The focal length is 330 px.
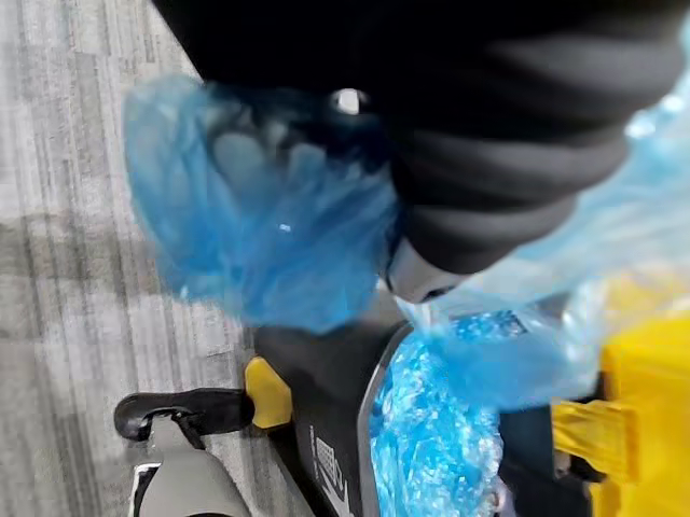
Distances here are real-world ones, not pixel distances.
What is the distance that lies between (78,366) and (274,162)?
23.69 inches

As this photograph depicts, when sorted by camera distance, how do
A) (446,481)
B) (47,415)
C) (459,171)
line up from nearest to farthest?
(459,171) → (446,481) → (47,415)

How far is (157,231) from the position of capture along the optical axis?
0.08 metres

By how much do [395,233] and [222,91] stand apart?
0.196 feet

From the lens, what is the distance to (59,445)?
1.582ft

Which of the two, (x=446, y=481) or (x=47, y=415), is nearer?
(x=446, y=481)

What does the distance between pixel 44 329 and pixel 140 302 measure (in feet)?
0.42

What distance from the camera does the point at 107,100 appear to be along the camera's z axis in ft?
1.73

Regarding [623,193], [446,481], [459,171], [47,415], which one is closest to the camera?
[459,171]

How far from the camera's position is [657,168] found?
0.351 ft

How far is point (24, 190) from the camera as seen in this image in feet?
1.56

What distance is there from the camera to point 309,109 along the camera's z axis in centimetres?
8.5

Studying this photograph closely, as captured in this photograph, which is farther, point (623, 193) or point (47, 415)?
point (47, 415)

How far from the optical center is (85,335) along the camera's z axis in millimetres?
504

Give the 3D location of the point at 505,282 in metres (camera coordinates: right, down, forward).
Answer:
(0.061, 0.006, 0.134)

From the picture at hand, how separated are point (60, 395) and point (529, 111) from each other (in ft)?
2.23

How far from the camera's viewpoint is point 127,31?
0.54 m

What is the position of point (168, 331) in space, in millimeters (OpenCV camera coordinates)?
(-319, 109, 553)

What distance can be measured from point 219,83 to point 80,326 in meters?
0.59

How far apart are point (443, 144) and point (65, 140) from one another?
66.6cm

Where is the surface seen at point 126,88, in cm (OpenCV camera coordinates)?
(-38.1, -29.5, 53.9)

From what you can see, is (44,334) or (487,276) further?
(44,334)

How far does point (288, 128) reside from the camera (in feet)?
0.29
